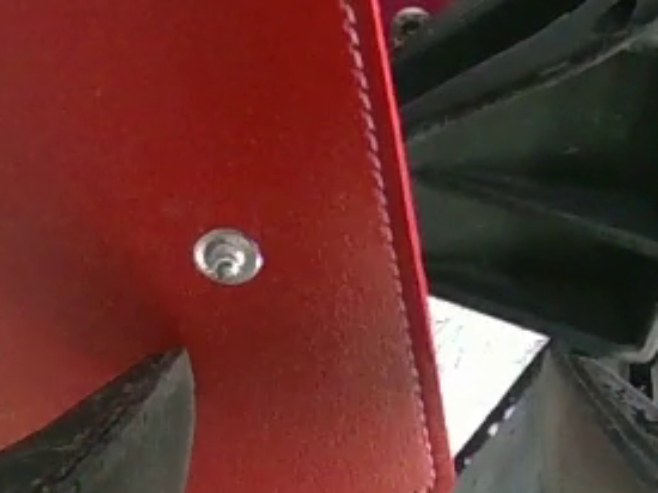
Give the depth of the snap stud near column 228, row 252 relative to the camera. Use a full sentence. The depth of the snap stud near column 228, row 252 is 0.143 m.
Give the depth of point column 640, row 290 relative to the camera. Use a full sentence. The depth of point column 640, row 290 is 0.189 m.
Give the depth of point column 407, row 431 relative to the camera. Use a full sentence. The depth of point column 407, row 431 is 0.155 m.
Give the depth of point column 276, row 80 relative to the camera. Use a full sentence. The depth of point column 276, row 80 is 0.130 m.
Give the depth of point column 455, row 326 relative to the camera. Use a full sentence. The depth of point column 455, row 326 is 0.302 m.
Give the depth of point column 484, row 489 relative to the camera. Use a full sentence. The depth of point column 484, row 489 is 0.333 m.
